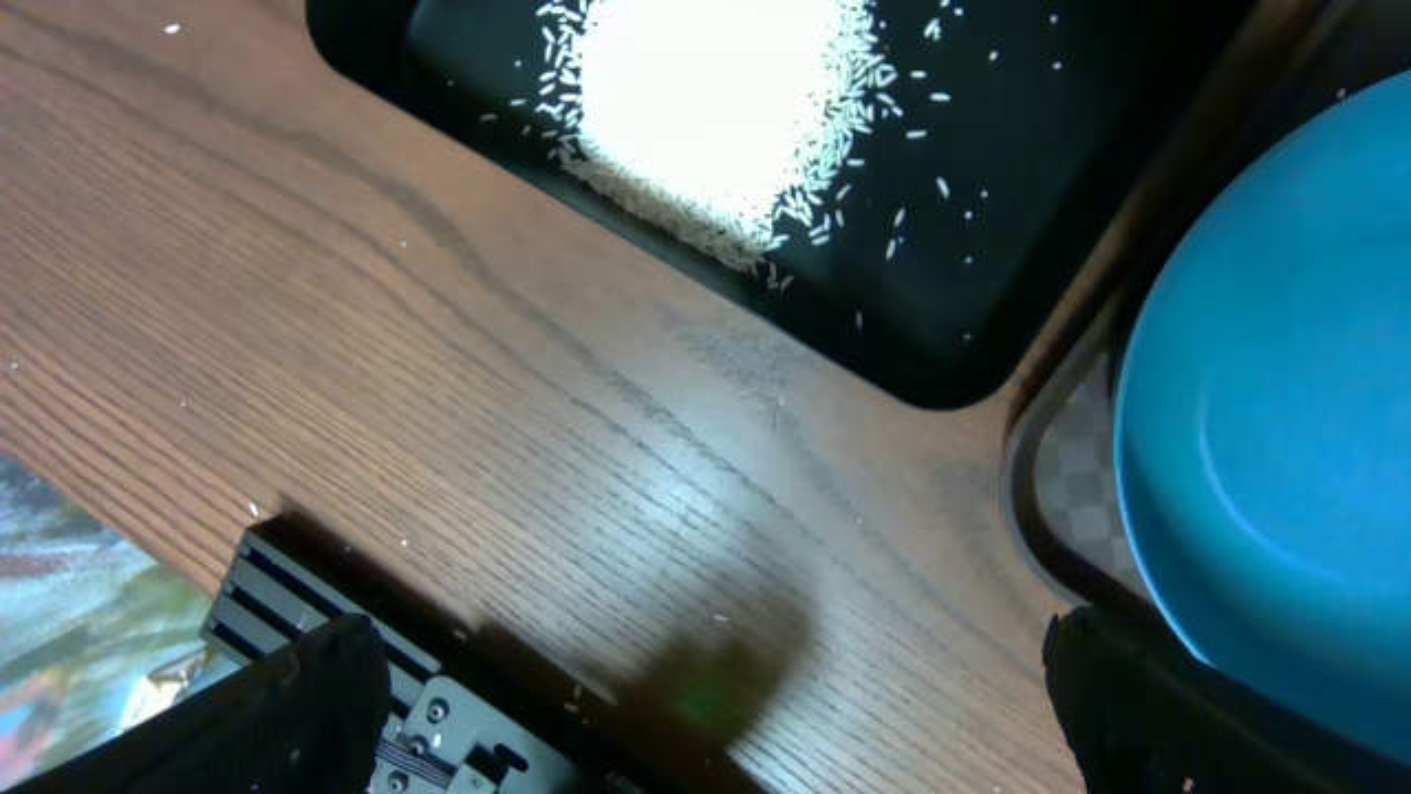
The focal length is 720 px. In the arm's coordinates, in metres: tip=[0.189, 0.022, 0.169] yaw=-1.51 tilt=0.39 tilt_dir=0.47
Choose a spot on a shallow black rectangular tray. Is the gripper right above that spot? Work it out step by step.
Shallow black rectangular tray: pixel (1046, 135)
Where the gripper would land: (786, 442)
Error right in the picture ≈ 0.087 m
Error up in the picture ≈ 0.110 m
Picture right, in the arm's axes = (cos(yaw), sin(yaw)) = (cos(-1.51), sin(-1.51)) = (0.061, -0.998)
Picture up, in the arm's axes = (-sin(yaw), cos(yaw)) = (0.998, 0.061)
Move = error right × picture right + error up × picture up = 0.087 × (0.061, -0.998) + 0.110 × (0.998, 0.061) = (0.115, -0.080) m
Target = tip + move = (0.189, 0.022) + (0.115, -0.080) = (0.304, -0.058) m
Distance to move = √(0.115² + (-0.080)²) = 0.140 m
Lined up (within 0.02 m)? 0.140 ≥ 0.02, so no
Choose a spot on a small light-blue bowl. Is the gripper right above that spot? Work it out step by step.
Small light-blue bowl: pixel (1262, 440)
Where the gripper would land: (786, 442)
Error right in the picture ≈ 0.161 m
Error up in the picture ≈ 0.007 m
Picture right, in the arm's axes = (cos(yaw), sin(yaw)) = (cos(-1.51), sin(-1.51)) = (0.061, -0.998)
Picture up, in the arm's axes = (-sin(yaw), cos(yaw)) = (0.998, 0.061)
Move = error right × picture right + error up × picture up = 0.161 × (0.061, -0.998) + 0.007 × (0.998, 0.061) = (0.017, -0.160) m
Target = tip + move = (0.189, 0.022) + (0.017, -0.160) = (0.206, -0.138) m
Distance to move = √(0.017² + (-0.160)²) = 0.161 m
Lined up (within 0.02 m)? 0.161 ≥ 0.02, so no
